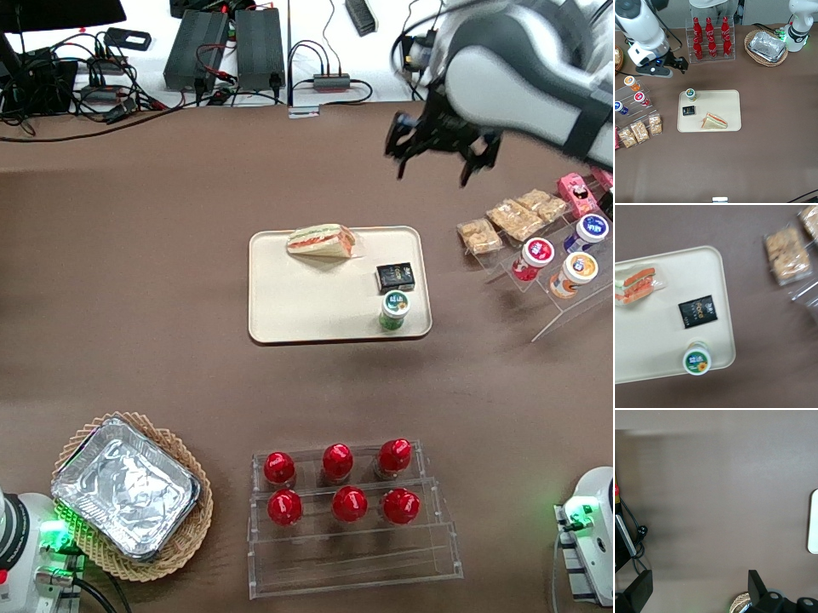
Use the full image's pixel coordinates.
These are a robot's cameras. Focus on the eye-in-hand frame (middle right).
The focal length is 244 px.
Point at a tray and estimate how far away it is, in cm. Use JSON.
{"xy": [621, 349], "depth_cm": 56.2}
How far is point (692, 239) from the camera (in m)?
0.505
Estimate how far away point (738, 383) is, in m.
0.569
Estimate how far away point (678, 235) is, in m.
0.505
